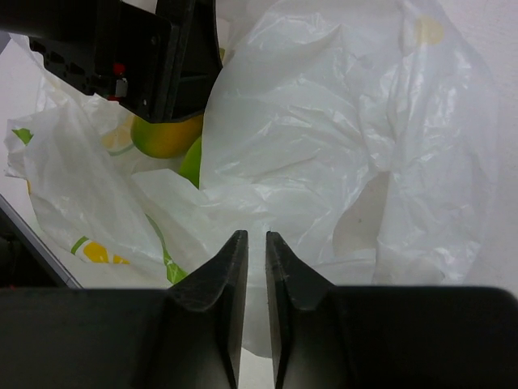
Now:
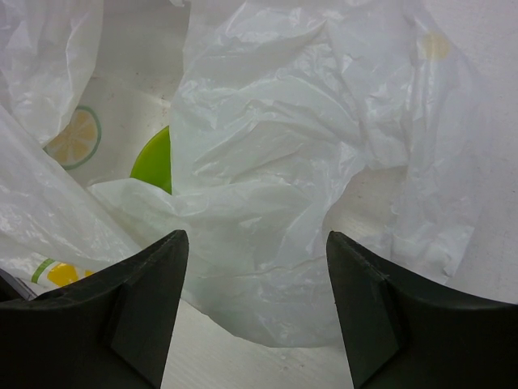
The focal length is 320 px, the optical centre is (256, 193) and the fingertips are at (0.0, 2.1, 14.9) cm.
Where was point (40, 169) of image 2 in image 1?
[95, 160]
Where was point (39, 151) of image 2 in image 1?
[97, 143]
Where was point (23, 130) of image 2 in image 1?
[88, 123]
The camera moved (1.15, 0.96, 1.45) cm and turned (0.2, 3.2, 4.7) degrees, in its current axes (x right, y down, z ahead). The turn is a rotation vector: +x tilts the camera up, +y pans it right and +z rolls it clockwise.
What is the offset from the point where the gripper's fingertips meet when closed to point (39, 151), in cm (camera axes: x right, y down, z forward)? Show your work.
In image 1: (97, 143)
Lens distortion: small
Without the rotation = (97, 143) rotated by (-0.2, -3.2, -4.7) degrees = (70, 157)
Shift in x = 70 − 39 = 31 px
Pixels from centre = 70 − 256 = -186 px
Depth = (focal length × move right − pixels from centre × move ahead) / shift = (320 × 1.15 − (-186) × 1.45) / 31 = (368 − (-269.7)) / 31 = 637.7 / 31 = 20.6 cm
Right of the camera ≈ -14.2 cm
Down from the camera ≈ -2.7 cm
Offset = (right, down, depth) − fingertips = (-14.2, -2.7, 20.6) − (0.0, 2.1, 14.9) = (-14.2, -4.8, 5.7) cm
Between the fingers? no
